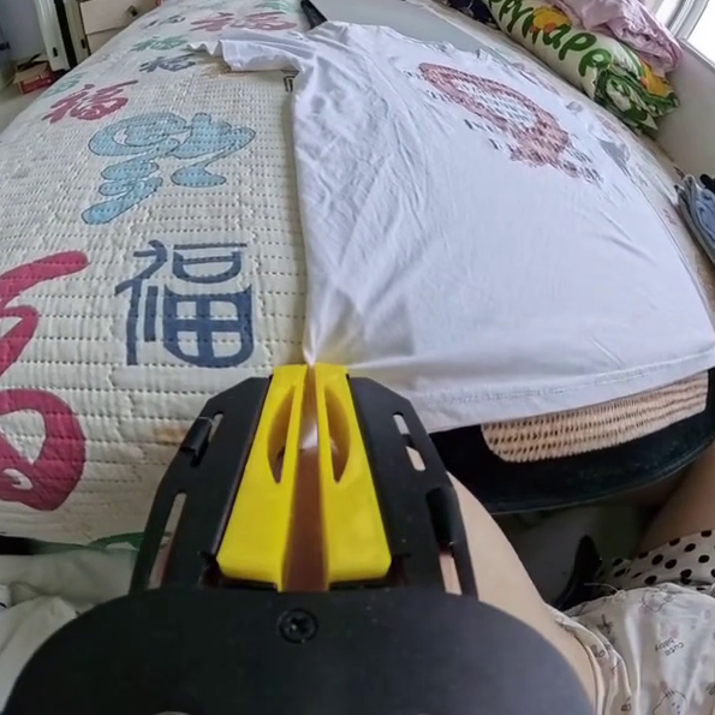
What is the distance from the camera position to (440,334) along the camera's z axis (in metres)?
0.28

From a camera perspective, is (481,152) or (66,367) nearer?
(66,367)

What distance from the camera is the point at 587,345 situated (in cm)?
32.6

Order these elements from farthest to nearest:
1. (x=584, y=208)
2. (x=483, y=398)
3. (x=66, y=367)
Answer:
(x=584, y=208)
(x=483, y=398)
(x=66, y=367)

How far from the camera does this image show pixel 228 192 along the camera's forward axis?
311 mm

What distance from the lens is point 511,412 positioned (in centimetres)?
28.1

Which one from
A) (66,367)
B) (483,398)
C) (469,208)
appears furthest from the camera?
(469,208)

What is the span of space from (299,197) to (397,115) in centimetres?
25.3

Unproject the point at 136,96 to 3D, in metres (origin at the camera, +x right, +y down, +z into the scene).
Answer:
(-0.338, -0.429, 0.369)

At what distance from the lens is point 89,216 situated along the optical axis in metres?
0.25

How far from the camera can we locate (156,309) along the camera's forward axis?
230 millimetres

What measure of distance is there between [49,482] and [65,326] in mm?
128

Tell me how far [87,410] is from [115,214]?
0.664ft

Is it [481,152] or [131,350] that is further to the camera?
[481,152]

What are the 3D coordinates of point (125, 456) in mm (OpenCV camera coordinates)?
(-169, 74, 205)

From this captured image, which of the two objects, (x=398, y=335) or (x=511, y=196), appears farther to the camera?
(x=511, y=196)

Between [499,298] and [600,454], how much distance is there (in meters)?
0.21

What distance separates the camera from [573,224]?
0.42 metres

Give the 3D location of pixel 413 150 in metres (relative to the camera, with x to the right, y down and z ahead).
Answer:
(0.081, -0.268, 0.395)

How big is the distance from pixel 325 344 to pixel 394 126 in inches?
14.28

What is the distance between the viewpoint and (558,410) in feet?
0.96

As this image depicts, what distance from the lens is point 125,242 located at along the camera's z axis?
25.1cm

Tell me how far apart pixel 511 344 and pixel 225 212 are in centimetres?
29.8
